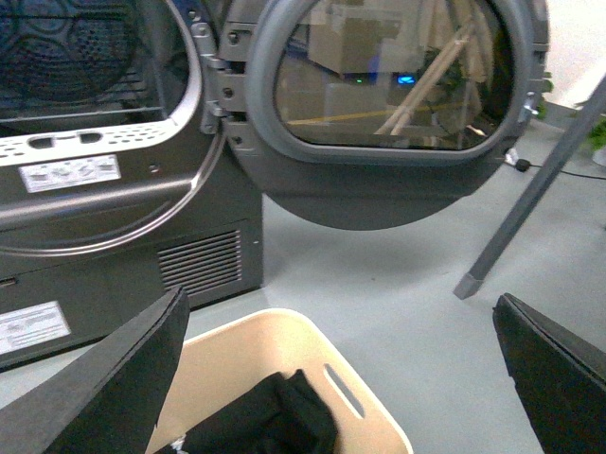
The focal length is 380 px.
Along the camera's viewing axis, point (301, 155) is 0.580 m out.
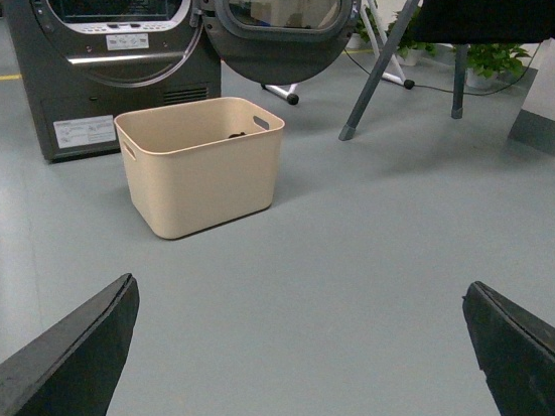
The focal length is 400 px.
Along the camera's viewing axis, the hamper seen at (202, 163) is 0.901 m out.
